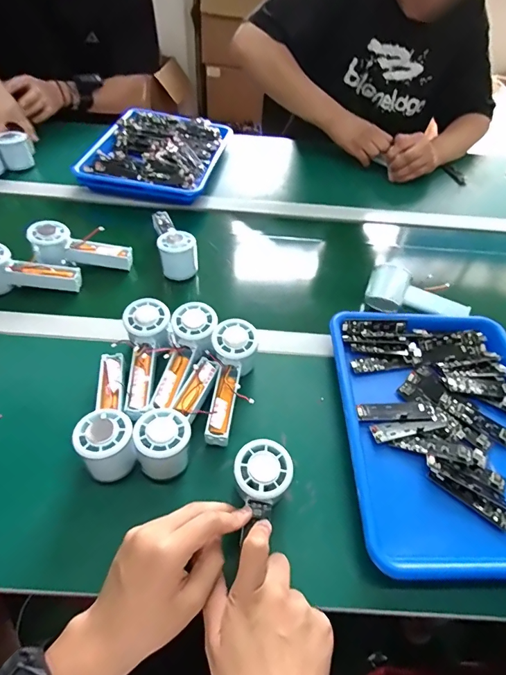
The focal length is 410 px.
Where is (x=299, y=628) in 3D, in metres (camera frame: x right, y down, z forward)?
(0.037, 0.228, 0.324)

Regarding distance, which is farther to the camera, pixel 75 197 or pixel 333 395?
pixel 75 197

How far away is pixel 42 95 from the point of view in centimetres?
92.7

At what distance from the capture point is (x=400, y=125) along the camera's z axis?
41.39 inches

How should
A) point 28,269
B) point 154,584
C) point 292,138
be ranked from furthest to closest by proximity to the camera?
point 292,138, point 28,269, point 154,584

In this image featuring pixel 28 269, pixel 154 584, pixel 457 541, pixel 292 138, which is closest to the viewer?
pixel 154 584

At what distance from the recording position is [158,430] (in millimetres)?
430

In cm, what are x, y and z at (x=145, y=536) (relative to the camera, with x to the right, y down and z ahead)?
(-9.2, 17.0, 35.3)

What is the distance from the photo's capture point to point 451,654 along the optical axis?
90.1 centimetres

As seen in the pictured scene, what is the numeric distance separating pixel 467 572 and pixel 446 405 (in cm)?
19.2

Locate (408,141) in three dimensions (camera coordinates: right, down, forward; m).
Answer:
(0.330, -0.416, 0.876)

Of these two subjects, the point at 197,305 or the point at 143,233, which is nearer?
the point at 197,305

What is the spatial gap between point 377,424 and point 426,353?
0.140m

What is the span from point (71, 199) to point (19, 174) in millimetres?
141

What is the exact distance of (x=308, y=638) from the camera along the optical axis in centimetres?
32.1

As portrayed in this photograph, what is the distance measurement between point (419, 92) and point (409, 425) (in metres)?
0.905

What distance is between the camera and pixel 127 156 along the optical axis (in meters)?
0.844

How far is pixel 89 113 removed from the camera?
1.099 metres

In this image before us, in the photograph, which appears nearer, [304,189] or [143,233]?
[143,233]

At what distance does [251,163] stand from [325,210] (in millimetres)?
308

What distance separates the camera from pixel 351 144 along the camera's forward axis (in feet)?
3.027

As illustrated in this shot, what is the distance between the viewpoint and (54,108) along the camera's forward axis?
0.975 metres

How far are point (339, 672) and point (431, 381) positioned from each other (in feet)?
2.854
